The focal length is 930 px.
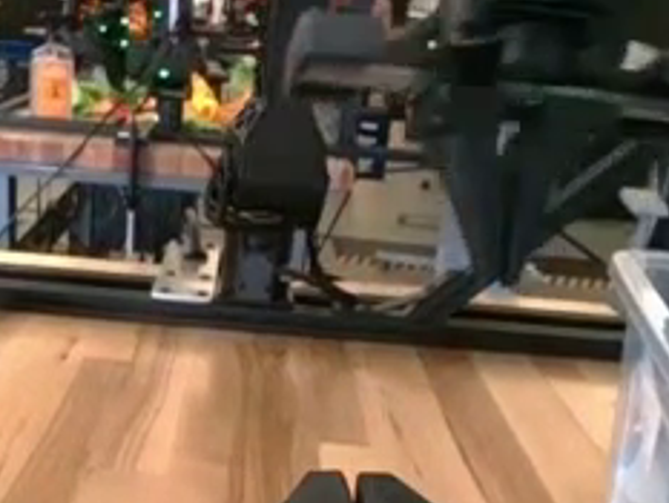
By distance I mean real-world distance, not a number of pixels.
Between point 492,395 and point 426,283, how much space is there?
18.0cm

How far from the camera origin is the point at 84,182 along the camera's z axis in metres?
1.93

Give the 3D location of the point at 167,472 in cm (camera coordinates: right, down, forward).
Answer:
(-9.3, 12.3, 50.3)

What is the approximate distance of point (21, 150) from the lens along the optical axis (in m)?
1.78

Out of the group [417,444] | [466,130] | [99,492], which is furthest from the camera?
[417,444]

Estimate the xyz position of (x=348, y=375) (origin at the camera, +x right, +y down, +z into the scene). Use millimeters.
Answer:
(10, 93, 693)

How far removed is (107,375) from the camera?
638 millimetres

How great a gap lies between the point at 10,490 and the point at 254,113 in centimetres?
35.5

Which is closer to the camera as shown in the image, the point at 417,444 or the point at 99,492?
the point at 99,492

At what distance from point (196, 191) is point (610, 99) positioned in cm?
150.1

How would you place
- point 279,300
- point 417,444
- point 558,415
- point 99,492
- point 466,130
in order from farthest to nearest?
point 279,300 → point 558,415 → point 417,444 → point 99,492 → point 466,130

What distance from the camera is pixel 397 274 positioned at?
86.2 centimetres

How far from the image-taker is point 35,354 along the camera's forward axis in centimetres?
65.8

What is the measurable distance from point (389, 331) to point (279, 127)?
19.5 cm

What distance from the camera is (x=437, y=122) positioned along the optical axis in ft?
1.26

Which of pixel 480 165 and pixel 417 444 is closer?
pixel 480 165

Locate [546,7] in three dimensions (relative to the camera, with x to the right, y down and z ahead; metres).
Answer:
(0.077, -0.088, 0.359)

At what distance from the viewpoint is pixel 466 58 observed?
0.37 metres

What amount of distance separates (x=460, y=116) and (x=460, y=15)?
0.125ft

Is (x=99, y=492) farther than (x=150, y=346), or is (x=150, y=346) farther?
(x=150, y=346)

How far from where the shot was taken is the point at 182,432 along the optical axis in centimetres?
56.1

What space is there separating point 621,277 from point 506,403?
0.26m

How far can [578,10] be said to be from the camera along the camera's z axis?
0.35 metres
